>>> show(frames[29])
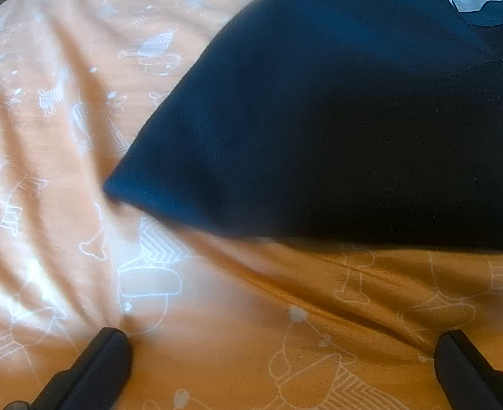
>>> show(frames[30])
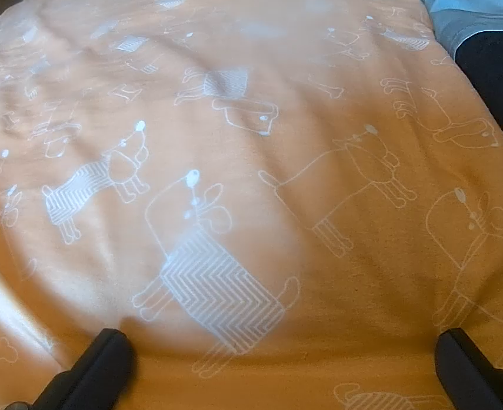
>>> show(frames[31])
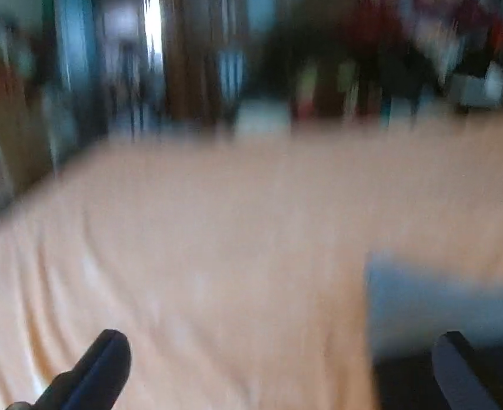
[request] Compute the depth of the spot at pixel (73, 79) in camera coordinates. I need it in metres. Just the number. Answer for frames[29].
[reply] 0.202
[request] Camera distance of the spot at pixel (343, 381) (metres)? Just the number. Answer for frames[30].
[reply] 0.084
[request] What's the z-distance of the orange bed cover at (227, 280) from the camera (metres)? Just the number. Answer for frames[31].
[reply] 0.549
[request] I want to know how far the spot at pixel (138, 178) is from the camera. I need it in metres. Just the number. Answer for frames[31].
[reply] 1.042
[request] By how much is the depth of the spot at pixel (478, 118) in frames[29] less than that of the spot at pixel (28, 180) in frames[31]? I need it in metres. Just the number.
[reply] 1.439
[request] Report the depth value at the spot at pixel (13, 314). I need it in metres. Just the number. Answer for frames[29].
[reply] 0.108
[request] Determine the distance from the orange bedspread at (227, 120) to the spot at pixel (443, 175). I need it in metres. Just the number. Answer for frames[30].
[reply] 0.090
